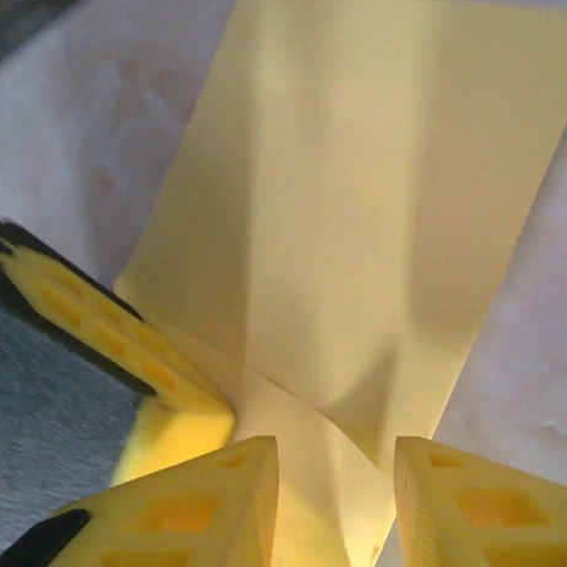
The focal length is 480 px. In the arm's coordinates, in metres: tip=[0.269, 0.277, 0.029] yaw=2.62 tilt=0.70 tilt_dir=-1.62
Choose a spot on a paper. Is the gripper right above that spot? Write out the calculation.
Paper: pixel (362, 161)
Spot straight below the gripper: (366, 444)
Offset right in the image ≈ 0.000 m
Offset up in the image ≈ 0.068 m
Image right, in the arm's axes = (cos(yaw), sin(yaw)) = (cos(2.62), sin(2.62)) = (-0.867, 0.498)
Image up, in the arm's axes = (-sin(yaw), cos(yaw)) = (-0.498, -0.867)
Move = offset right × image right + offset up × image up = 0.000 × (-0.867, 0.498) + 0.068 × (-0.498, -0.867) = (-0.034, -0.059) m
Goal = tip + move = (0.269, 0.277) + (-0.034, -0.059) = (0.235, 0.218) m
Distance to move = √((-0.034)² + (-0.059)²) = 0.068 m
Lined up (within 0.02 m)? 0.068 ≥ 0.02, so no
